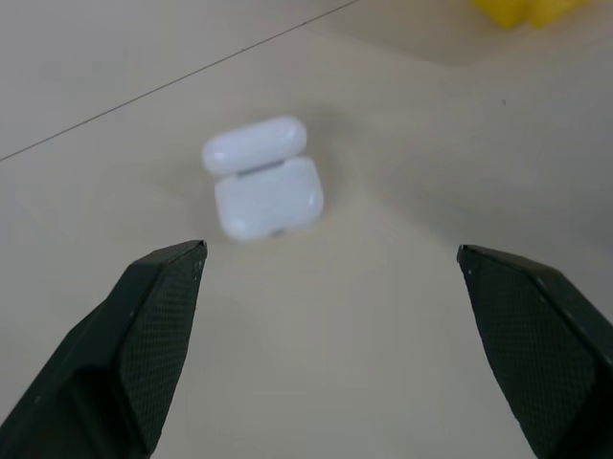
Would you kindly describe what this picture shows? A small white case with its lid open lies on a pale surface between two dark gripper fingers, with part of a yellow object at the upper right edge and a thin dark line crossing the upper left.
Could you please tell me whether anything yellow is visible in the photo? Yes, at the top right.
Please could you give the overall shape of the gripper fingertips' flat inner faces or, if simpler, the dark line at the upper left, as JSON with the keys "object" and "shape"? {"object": "dark line at the upper left", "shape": "straight"}
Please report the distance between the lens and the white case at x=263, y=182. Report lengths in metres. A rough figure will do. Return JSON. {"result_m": 0.20}
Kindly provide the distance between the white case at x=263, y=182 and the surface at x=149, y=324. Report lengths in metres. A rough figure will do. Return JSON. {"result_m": 0.14}
